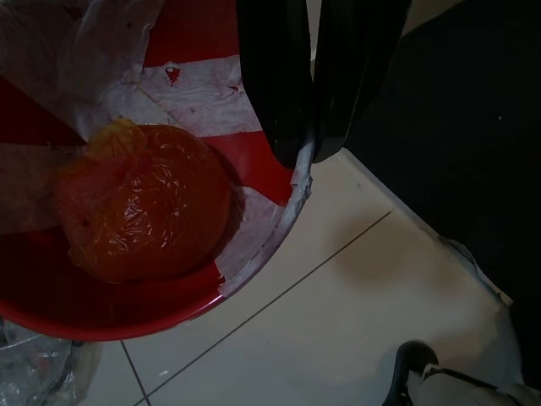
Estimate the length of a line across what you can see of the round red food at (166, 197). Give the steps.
Actual size ≈ 6.2 cm
Edges: (63, 228), (228, 180)
Size in pixels = √((228 - 63)² + (228 - 180)²) = 172 px
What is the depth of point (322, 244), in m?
0.650
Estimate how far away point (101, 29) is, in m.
0.145
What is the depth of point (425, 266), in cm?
61.4
